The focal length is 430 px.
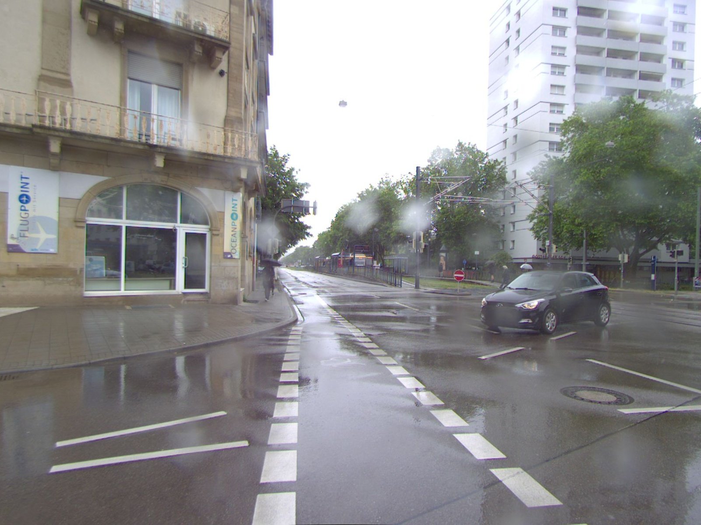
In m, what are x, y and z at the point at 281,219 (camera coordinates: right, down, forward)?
(-6.86, -4.14, 42.89)

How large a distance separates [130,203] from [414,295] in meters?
15.9

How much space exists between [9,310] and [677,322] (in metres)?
17.5

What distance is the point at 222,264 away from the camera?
14662 millimetres

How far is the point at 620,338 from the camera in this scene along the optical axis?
898cm

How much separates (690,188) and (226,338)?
168 ft

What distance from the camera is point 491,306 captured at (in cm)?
1079

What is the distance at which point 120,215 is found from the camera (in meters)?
13.1

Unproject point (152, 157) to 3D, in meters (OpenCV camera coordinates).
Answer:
(-5.85, -2.97, 12.68)

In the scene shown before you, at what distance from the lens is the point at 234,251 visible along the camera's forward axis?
1486cm

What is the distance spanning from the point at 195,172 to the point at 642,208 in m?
47.9

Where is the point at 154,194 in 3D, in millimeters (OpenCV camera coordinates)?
(-6218, -2062, 13618)

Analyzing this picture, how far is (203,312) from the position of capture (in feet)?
47.8

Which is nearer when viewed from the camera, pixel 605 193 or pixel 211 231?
pixel 211 231

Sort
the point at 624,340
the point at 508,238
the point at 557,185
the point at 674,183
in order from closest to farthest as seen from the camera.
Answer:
1. the point at 624,340
2. the point at 674,183
3. the point at 557,185
4. the point at 508,238

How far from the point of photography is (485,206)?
72.5 meters

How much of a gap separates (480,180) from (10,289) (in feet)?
219

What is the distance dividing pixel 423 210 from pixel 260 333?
71.9 m

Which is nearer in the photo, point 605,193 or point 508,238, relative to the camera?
point 605,193

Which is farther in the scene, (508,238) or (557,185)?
(508,238)

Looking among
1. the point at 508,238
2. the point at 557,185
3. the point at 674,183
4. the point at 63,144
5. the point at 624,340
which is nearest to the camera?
the point at 624,340

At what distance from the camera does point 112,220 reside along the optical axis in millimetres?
12962

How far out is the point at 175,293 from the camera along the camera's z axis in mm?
13829
